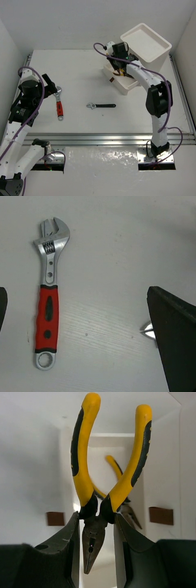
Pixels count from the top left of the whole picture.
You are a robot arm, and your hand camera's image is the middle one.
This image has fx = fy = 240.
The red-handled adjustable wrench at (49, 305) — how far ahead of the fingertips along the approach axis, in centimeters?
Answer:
about 10.8 cm
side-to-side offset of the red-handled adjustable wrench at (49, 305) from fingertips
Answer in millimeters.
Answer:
52 mm to the left
